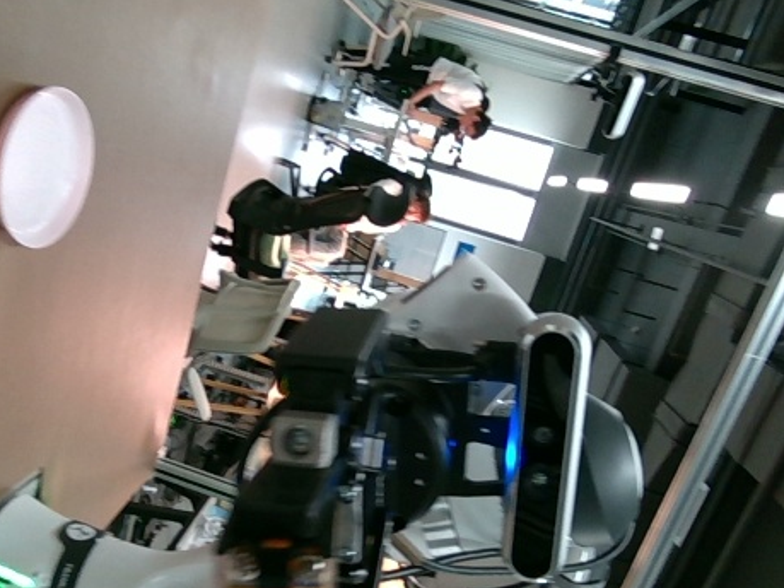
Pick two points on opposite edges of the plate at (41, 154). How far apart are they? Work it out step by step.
Real size ≈ 18.5 cm
Edge pixels: (40, 89), (40, 246)
Size in pixels = 246 − 89 = 157 px
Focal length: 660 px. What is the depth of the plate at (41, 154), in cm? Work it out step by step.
Distance = focal length × real size ÷ size in pixels = 660 × 18.5 ÷ 157 = 77.8 cm
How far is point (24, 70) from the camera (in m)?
0.697
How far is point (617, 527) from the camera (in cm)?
39.1
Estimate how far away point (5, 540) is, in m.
0.904
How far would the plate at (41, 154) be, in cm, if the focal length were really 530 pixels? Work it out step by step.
Distance = focal length × real size ÷ size in pixels = 530 × 18.5 ÷ 157 = 62.5 cm
